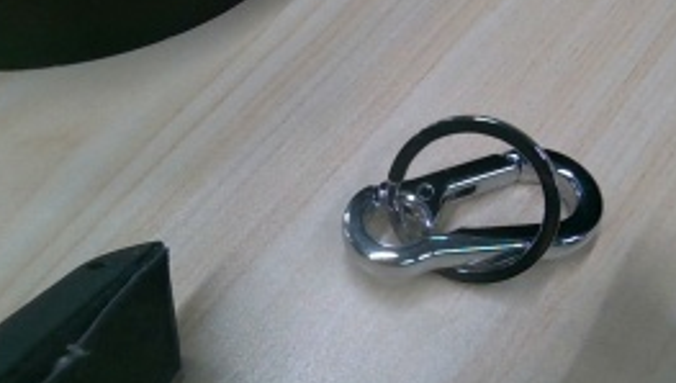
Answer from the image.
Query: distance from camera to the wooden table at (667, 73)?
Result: 12.3 cm
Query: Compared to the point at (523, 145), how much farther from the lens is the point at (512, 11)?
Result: 4.0 cm
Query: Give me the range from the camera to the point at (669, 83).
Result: 12.1 cm
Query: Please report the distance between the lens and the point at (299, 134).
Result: 12.0 cm
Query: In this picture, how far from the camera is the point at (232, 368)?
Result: 9.7 cm
